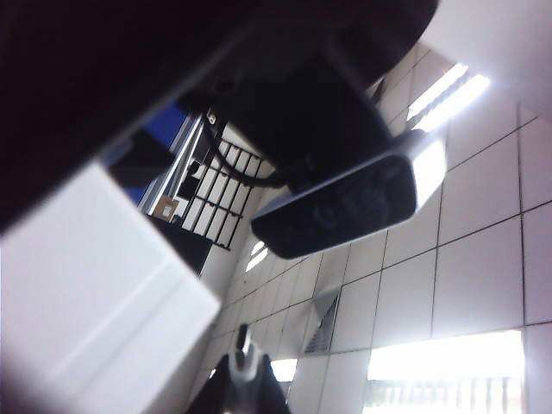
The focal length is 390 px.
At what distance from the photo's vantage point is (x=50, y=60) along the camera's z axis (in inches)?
2.12

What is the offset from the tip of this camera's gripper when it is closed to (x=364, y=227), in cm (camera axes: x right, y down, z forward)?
(3.8, -3.0, 4.0)

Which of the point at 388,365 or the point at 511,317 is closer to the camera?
the point at 511,317

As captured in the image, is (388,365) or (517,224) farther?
(388,365)

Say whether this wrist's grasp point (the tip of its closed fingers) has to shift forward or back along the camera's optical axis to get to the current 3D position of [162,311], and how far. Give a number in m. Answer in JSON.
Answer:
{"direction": "back", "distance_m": 0.030}

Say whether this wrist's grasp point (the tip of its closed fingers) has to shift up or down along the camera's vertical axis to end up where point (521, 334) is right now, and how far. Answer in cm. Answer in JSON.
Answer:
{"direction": "down", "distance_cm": 45.4}

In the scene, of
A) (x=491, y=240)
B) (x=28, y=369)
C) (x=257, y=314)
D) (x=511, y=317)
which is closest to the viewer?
(x=28, y=369)

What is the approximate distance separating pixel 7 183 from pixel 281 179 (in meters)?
0.104

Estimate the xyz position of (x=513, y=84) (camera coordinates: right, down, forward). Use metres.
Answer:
(0.956, -0.500, 1.619)

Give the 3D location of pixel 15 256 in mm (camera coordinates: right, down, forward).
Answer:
(-34, 7, 51)

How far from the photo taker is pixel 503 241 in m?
1.749

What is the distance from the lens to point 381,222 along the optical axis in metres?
0.132

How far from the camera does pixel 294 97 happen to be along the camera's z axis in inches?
5.41

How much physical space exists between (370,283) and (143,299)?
8.551 ft

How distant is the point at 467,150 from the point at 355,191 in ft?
7.814

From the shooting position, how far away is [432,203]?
7.625 ft

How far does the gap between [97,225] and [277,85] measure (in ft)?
0.305

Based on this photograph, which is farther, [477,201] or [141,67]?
[477,201]

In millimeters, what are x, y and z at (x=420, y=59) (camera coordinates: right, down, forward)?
(1171, -1224, 3309)

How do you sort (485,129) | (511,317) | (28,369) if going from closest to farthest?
(28,369)
(511,317)
(485,129)

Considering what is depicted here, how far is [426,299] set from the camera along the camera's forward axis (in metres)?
2.033

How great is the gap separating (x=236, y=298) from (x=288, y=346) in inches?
69.01

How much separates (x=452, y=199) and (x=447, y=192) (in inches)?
2.97

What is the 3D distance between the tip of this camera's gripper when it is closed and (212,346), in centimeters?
492.2

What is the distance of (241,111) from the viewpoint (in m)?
0.149

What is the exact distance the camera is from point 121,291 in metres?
0.061

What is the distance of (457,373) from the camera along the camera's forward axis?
5.544ft
